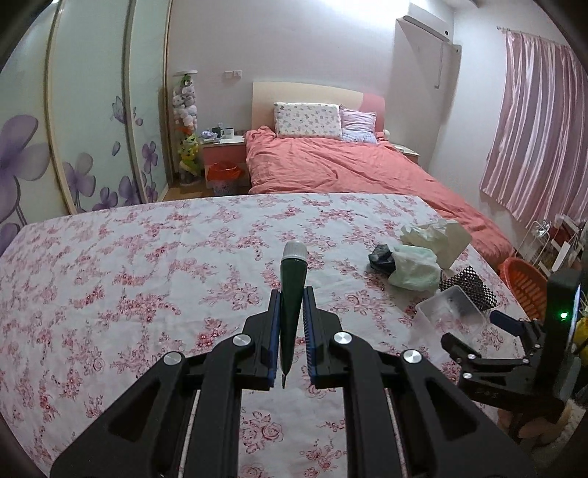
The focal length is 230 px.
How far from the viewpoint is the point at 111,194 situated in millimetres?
1008

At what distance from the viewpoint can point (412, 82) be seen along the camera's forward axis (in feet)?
6.684

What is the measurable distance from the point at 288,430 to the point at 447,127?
3.564 metres

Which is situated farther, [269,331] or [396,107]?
[396,107]

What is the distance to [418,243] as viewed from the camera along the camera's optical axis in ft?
1.089

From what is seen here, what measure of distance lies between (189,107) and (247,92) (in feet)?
1.933

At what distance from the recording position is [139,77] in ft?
3.410

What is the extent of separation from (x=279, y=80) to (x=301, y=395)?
2431mm

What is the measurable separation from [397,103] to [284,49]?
1.484 m

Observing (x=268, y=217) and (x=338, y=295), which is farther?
(x=268, y=217)

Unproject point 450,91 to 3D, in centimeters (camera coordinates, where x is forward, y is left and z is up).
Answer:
(207.3, -219.9, 208.7)

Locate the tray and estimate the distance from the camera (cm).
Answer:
[450, 313], 24.3 cm

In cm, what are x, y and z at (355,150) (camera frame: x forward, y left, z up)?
(183.1, -54.5, 78.1)

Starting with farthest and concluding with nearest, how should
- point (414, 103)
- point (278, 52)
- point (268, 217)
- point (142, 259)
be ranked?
1. point (414, 103)
2. point (278, 52)
3. point (268, 217)
4. point (142, 259)

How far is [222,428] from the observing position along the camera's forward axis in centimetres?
3.9

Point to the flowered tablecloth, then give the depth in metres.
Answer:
[147, 265], 0.269 metres

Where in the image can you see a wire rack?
(551, 239)

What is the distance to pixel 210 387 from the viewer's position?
51mm

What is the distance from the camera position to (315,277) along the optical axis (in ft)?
0.935

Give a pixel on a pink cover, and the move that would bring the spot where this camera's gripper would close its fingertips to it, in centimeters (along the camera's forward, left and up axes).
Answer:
(349, 169), offset (128.9, -37.5, 50.0)

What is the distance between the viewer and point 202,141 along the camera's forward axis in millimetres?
1858

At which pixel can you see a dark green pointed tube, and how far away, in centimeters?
[293,272], 11.6 centimeters
